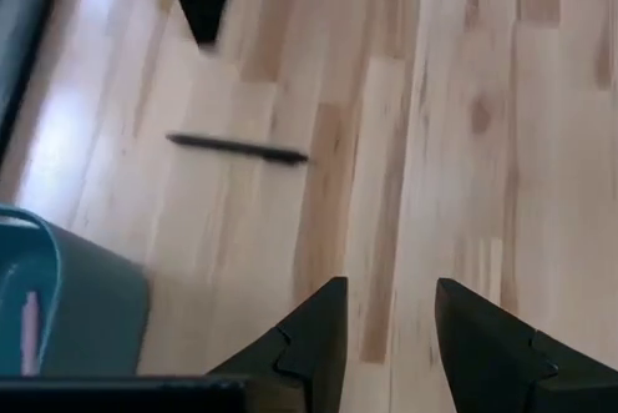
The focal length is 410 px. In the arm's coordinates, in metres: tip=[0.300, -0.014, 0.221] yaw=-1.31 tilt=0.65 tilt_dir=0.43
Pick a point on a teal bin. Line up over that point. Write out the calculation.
Teal bin: at (23, 257)
Spot straight below the gripper: (411, 331)
Gap right in the image: about -0.358 m
Gap up in the image: about 0.067 m
Image right, in the arm's axes = (cos(yaw), sin(yaw)) = (cos(-1.31), sin(-1.31)) = (0.258, -0.966)
Image up, in the arm's axes = (-sin(yaw), cos(yaw)) = (0.966, 0.258)
Move = gap right * image right + gap up * image up = -0.358 * (0.258, -0.966) + 0.067 * (0.966, 0.258) = (-0.028, 0.363) m
Target = tip + move = (0.300, -0.014) + (-0.028, 0.363) = (0.272, 0.349) m
Distance to move = sqrt((-0.028)^2 + 0.363^2) = 0.364 m
Lined up before moving (within 0.02 m)? 0.364 >= 0.02, so no
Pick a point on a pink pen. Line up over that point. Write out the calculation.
Pink pen: at (30, 311)
Spot straight below the gripper: (411, 331)
Gap right in the image: about -0.349 m
Gap up in the image: about 0.018 m
Image right, in the arm's axes = (cos(yaw), sin(yaw)) = (cos(-1.31), sin(-1.31)) = (0.258, -0.966)
Image up, in the arm's axes = (-sin(yaw), cos(yaw)) = (0.966, 0.258)
Move = gap right * image right + gap up * image up = -0.349 * (0.258, -0.966) + 0.018 * (0.966, 0.258) = (-0.073, 0.342) m
Target = tip + move = (0.300, -0.014) + (-0.073, 0.342) = (0.227, 0.328) m
Distance to move = sqrt((-0.073)^2 + 0.342^2) = 0.350 m
Lined up before moving (within 0.02 m)? 0.350 >= 0.02, so no
